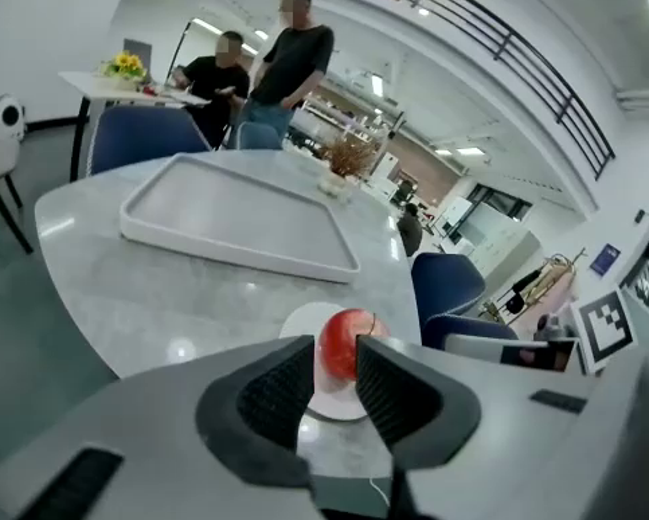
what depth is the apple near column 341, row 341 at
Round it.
approximately 0.20 m

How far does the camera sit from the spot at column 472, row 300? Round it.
approximately 0.60 m

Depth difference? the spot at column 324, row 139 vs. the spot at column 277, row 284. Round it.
approximately 2.07 m

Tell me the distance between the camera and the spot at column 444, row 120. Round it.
approximately 3.23 m

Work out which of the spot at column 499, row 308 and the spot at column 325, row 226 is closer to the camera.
the spot at column 325, row 226

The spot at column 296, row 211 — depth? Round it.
approximately 0.46 m

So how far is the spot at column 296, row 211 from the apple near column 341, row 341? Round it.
approximately 0.34 m

